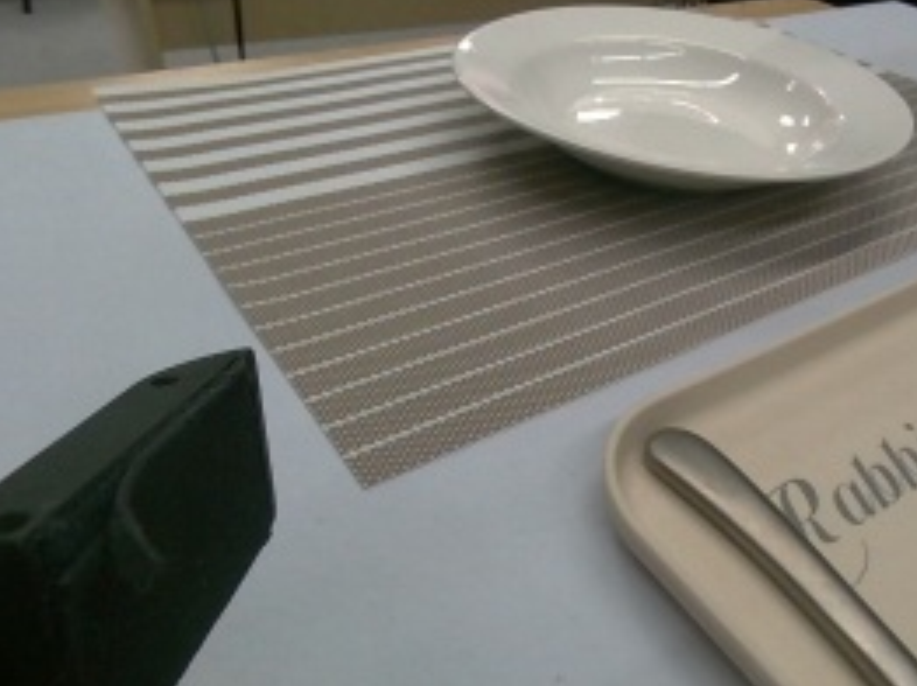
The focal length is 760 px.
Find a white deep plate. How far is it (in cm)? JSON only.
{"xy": [698, 103], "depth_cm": 40.6}
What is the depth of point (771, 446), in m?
0.22
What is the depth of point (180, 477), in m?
0.07
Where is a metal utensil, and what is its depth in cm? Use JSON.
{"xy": [691, 463], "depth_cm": 20.1}
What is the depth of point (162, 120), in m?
0.35
